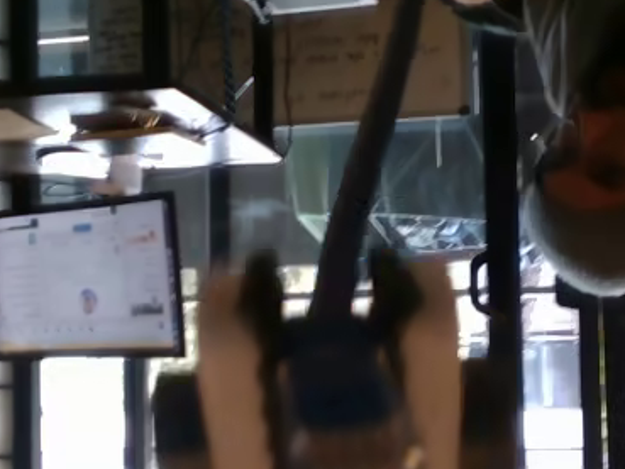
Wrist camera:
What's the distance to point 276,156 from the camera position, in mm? ~2218 millimetres
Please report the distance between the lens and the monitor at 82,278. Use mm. ~2149 millimetres
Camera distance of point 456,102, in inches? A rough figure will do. ~96 inches
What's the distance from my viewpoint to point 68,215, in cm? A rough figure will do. ~219 centimetres
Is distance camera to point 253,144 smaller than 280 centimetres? yes
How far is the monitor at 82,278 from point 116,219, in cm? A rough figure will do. ~15 centimetres
